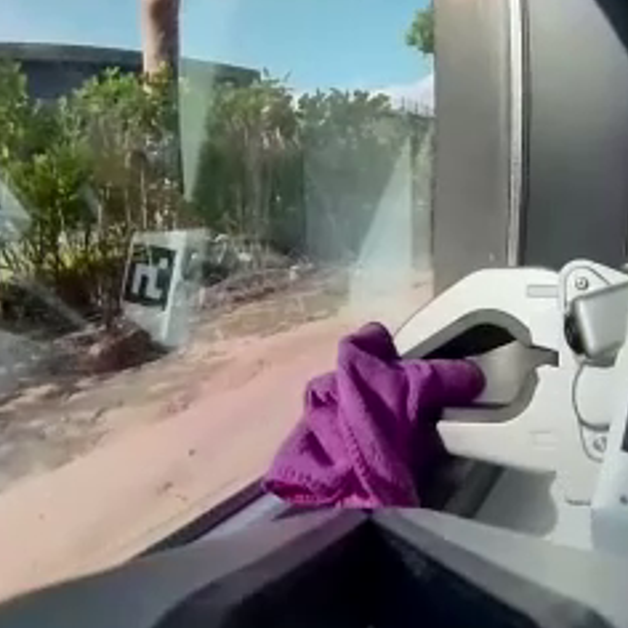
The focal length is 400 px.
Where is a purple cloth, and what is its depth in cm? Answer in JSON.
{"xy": [371, 424], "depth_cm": 17.6}
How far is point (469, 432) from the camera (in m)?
0.194
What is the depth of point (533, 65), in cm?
37.5
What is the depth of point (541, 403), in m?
0.172
